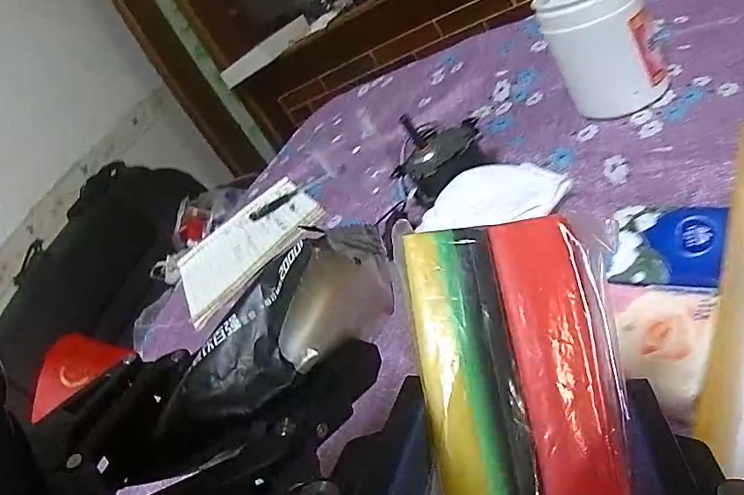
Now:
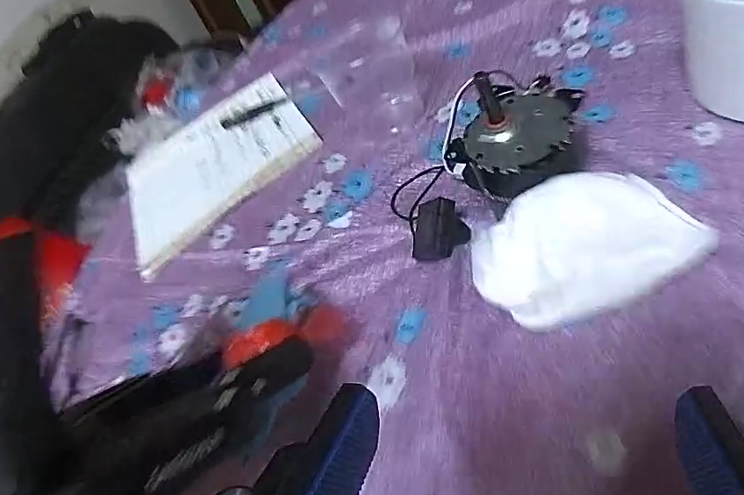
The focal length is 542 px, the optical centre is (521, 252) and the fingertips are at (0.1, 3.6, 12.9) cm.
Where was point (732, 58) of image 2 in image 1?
[587, 70]
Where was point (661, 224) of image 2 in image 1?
[537, 184]
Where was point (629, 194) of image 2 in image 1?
[515, 171]
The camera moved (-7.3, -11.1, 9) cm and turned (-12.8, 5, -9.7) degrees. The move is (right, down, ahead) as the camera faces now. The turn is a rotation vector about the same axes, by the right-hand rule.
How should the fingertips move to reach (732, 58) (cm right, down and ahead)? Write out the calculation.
Match in image 1: (587, 70)
Lens distortion: too large to triangulate
Depth ≈ 28.2 cm
Right of the camera ≈ 12.2 cm
Down from the camera ≈ -11.3 cm
Offset = (right, down, depth) − fingertips = (12.2, -11.3, 28.2) − (0.1, 3.6, 12.9) = (12.1, -14.9, 15.3) cm
Between the fingers? no
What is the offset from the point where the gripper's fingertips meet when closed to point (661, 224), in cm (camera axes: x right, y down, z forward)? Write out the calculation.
Match in image 1: (537, 184)
Lens distortion: small
Without the rotation = (537, 184) rotated by (12.8, -5, 9.7) degrees = (512, 56)
Shift in y = 56 − 224 = -168 px
Pixels from centre = 56 − 252 = -196 px
Depth = (focal length × move down − pixels from centre × move ahead) / shift = (542 × (-11.1) − (-196) × 9) / (-168) = (-6016.2 − (-1764)) / (-168) = -4252.2 / (-168) = 25.3 cm
Right of the camera ≈ 6.7 cm
Down from the camera ≈ -1.4 cm
Offset = (right, down, depth) − fingertips = (6.7, -1.4, 25.3) − (0.1, 3.6, 12.9) = (6.6, -5.0, 12.4) cm
Between the fingers? no
